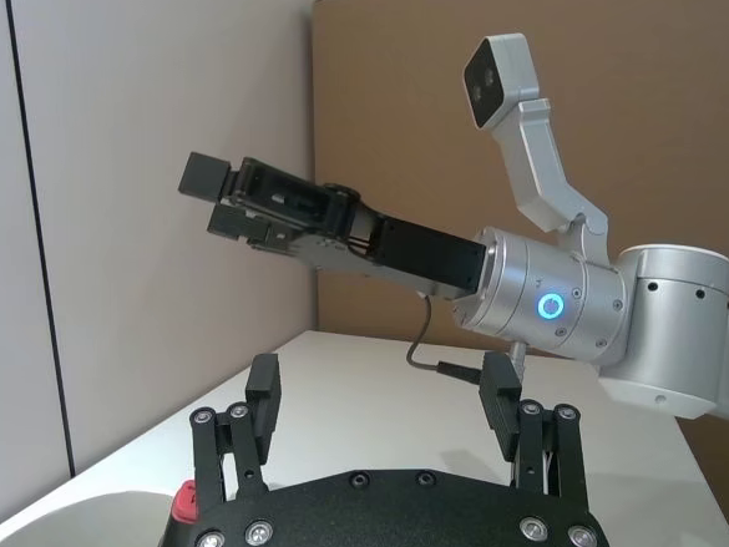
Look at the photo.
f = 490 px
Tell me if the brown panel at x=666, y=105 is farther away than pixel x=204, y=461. yes
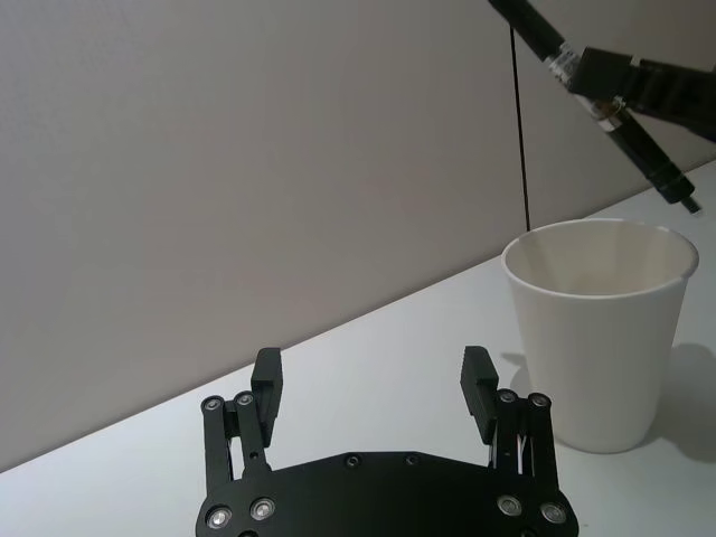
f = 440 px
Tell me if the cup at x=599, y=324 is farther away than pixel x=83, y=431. no
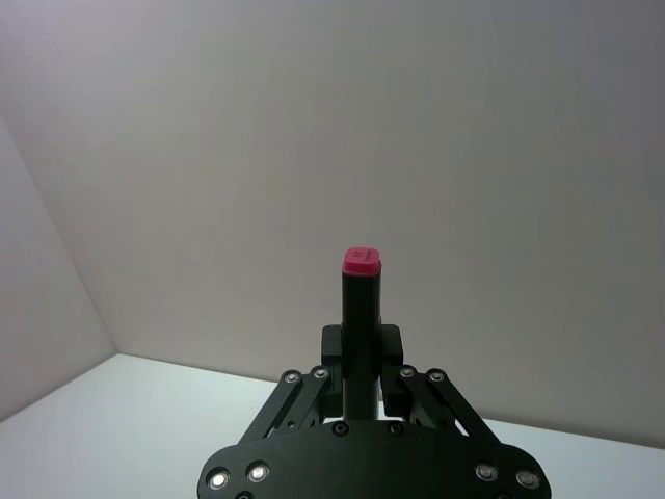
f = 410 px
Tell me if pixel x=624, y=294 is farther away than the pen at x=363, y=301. yes
